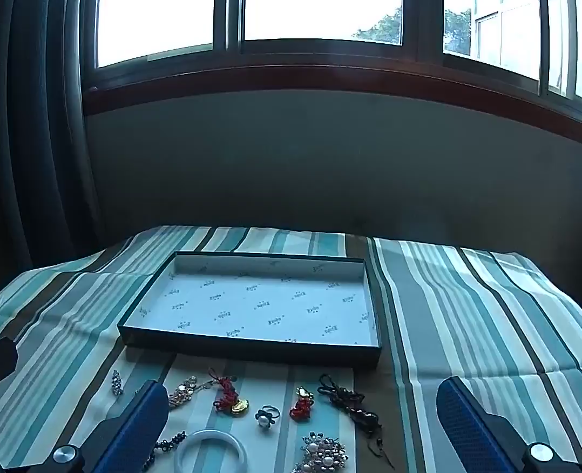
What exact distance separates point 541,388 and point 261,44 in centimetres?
109.5

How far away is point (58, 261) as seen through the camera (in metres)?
0.867

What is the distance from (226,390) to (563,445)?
15.66 inches

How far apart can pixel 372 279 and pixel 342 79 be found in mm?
566

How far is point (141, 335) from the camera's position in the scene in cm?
37.3

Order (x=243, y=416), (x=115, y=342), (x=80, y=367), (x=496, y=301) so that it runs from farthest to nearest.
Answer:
(x=496, y=301)
(x=115, y=342)
(x=80, y=367)
(x=243, y=416)

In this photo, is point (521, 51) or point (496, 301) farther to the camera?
point (521, 51)

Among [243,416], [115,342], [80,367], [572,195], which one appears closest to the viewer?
[243,416]

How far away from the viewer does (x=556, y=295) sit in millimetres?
493

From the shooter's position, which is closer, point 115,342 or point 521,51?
point 115,342

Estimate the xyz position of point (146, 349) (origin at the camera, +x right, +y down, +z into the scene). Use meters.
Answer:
(-0.192, 0.142, 0.385)

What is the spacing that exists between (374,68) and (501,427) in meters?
0.923

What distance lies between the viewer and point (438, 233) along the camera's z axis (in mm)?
970

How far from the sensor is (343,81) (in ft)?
2.686

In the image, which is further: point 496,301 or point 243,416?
point 496,301

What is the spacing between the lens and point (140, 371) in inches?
13.79

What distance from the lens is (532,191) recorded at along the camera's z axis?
0.865 m

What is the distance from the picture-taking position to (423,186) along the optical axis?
91.9 centimetres

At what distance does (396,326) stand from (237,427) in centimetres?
25.7

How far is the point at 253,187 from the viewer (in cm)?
98.1

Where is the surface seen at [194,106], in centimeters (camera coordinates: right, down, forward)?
(-28.1, -38.9, 89.3)

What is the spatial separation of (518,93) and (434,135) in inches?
14.13

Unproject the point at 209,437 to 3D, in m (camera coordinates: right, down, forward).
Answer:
(-0.081, 0.189, 0.267)
